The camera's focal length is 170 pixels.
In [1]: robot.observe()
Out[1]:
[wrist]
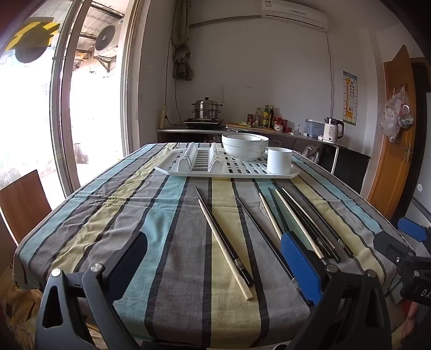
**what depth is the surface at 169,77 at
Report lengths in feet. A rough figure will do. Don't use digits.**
Five feet.

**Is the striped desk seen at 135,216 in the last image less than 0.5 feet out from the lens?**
No.

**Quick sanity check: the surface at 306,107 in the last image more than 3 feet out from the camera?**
Yes.

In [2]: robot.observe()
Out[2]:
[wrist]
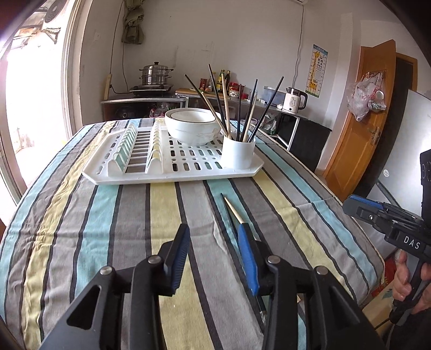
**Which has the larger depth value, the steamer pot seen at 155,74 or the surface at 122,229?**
The steamer pot seen at 155,74.

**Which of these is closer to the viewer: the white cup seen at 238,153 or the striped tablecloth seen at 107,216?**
The striped tablecloth.

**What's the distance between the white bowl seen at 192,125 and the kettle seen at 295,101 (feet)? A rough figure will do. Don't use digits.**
Four feet.

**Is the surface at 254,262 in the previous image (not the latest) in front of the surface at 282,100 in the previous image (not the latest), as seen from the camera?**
Yes.

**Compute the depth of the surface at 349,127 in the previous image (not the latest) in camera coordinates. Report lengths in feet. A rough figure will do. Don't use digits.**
Five feet.

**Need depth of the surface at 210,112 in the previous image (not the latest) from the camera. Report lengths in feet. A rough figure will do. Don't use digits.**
Five feet.

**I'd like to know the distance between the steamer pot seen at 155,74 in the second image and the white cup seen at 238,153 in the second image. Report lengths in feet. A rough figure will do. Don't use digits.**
Four feet.

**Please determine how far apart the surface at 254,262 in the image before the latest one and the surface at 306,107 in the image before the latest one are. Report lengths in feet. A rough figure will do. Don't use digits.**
Six feet.

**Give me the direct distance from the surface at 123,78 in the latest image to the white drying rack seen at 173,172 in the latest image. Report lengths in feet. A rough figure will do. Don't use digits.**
Five feet.

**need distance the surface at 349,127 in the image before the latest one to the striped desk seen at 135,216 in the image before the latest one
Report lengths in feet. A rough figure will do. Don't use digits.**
Eight feet.

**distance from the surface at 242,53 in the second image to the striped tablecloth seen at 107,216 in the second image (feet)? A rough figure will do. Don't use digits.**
Six feet.

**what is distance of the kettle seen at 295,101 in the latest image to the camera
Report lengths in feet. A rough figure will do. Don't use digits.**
Four feet.

